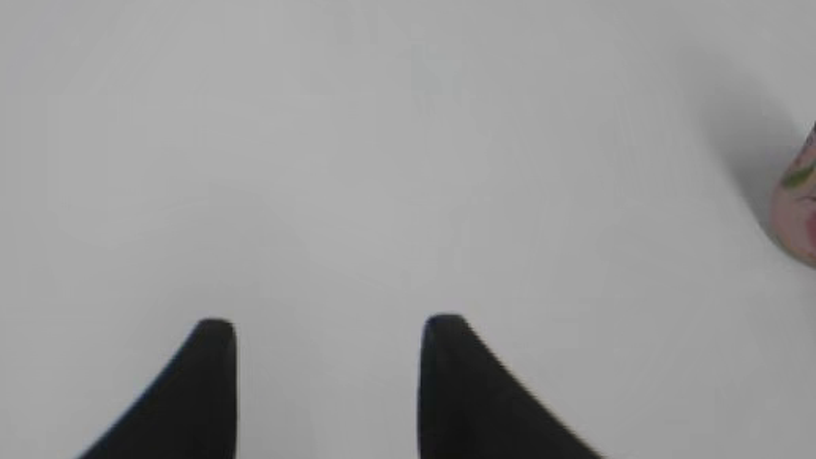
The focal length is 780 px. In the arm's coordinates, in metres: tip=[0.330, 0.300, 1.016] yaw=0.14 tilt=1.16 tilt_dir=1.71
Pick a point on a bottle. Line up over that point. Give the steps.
Bottle: pixel (793, 203)
Going straight down, the gripper lands: below the picture
Gap right in the picture: about 0.250 m
Gap up in the picture: about 0.216 m
Picture right, in the arm's axes = (cos(yaw), sin(yaw)) = (cos(0.14), sin(0.14)) = (0.990, 0.140)
Picture up, in the arm's axes = (-sin(yaw), cos(yaw)) = (-0.140, 0.990)
Move = gap right * picture right + gap up * picture up = 0.250 * (0.990, 0.140) + 0.216 * (-0.140, 0.990) = (0.217, 0.249) m
New position = tip + move = (0.330, 0.300) + (0.217, 0.249) = (0.547, 0.549) m
Distance to move = sqrt(0.217^2 + 0.249^2) = 0.330 m
Already lined up (within 0.02 m)? 0.330 >= 0.02, so no
